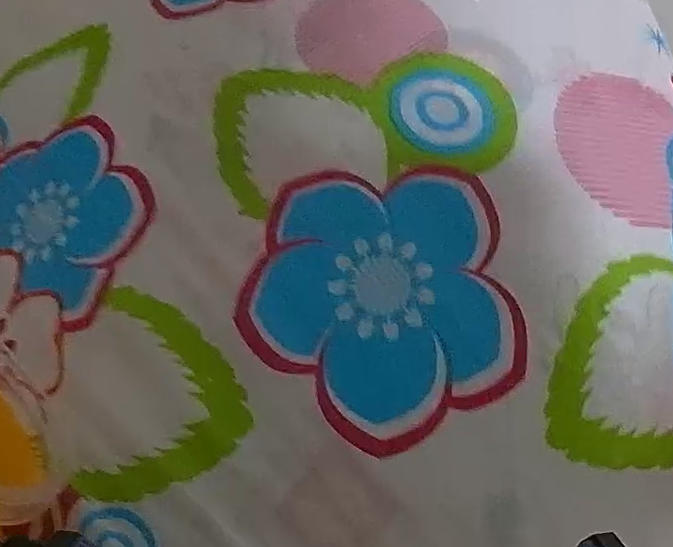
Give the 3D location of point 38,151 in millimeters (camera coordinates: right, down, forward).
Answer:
(-108, -49, 191)

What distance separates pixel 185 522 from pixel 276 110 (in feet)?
0.431

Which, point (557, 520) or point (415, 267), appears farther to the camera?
point (415, 267)

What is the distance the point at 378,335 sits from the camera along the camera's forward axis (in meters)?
0.159

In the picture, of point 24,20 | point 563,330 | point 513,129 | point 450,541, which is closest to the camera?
point 450,541

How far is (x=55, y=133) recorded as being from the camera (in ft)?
0.634

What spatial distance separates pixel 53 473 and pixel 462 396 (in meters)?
0.119

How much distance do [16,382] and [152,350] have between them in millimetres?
48

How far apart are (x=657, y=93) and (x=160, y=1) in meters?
0.198

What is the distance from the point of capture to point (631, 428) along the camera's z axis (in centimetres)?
14.5

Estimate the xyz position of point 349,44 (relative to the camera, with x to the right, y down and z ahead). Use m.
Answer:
(0.005, -0.083, 0.199)

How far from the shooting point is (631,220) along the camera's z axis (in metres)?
0.170

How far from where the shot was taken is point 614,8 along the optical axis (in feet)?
0.683

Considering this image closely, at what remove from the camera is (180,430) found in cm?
15.1

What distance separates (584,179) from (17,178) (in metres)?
0.195

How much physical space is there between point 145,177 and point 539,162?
12.7 cm

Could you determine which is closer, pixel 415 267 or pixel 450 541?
pixel 450 541

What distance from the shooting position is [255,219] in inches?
6.84

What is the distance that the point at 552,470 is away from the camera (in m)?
0.143

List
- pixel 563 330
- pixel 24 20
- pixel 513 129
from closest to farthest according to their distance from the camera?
pixel 563 330 → pixel 513 129 → pixel 24 20

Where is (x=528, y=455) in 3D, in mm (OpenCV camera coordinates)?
(52, 47, 144)

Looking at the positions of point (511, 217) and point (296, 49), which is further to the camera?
point (296, 49)

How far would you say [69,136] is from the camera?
0.630 ft
